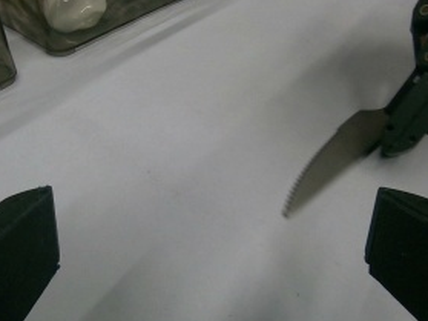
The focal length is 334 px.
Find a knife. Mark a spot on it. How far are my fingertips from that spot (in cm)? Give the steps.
Where the fingertips would meet: at (210, 200), depth ≈ 11.4 cm
Knife: at (329, 160), depth ≈ 17.3 cm
Forward = object depth − fingertip depth = 17.3 − 11.4 = 5.9 cm
Right of the fingertips ≈ 6.7 cm
Down from the fingertips ≈ -1.7 cm
Total distance = √(forward² + right² + down²) = √(5.9² + 6.7² + (-1.7)²) = 9.1 cm
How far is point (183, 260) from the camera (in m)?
0.132
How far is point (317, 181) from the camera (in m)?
0.163
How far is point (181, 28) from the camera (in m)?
0.242
